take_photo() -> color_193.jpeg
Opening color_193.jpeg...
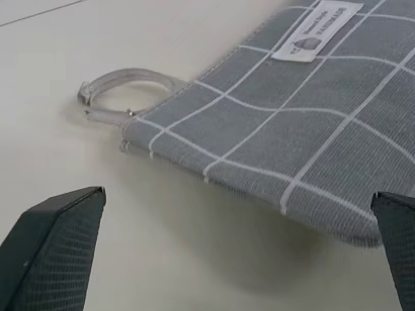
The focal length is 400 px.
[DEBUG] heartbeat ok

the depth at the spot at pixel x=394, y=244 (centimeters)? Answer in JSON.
{"result_cm": 9.1}
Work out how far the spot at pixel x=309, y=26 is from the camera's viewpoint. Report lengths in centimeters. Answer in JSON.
{"result_cm": 22.6}
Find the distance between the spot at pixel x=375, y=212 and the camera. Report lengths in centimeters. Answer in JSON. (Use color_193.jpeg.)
{"result_cm": 10.4}
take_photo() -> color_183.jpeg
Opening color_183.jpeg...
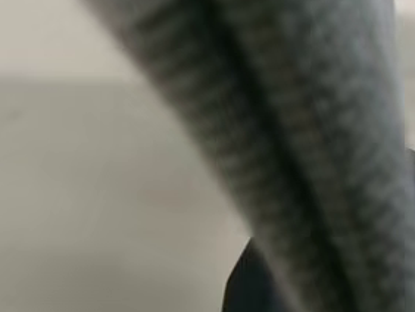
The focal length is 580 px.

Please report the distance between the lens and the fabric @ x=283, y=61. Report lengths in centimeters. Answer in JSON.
{"result_cm": 5.3}
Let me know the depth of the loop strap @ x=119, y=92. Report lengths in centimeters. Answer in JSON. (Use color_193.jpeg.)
{"result_cm": 23.0}
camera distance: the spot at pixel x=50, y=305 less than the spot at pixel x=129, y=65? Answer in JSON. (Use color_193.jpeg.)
{"result": true}
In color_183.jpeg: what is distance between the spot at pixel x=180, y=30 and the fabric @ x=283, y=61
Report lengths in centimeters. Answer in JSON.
{"result_cm": 1.0}
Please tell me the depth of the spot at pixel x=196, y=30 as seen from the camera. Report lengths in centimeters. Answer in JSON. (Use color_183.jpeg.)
{"result_cm": 5.2}
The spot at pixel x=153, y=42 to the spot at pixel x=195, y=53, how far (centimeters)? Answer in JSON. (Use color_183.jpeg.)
{"result_cm": 0.4}
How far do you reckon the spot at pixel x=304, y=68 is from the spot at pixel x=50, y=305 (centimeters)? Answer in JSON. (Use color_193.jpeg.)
{"result_cm": 16.8}
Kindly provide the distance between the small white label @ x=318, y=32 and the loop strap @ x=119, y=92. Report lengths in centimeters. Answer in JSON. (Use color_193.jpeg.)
{"result_cm": 11.6}
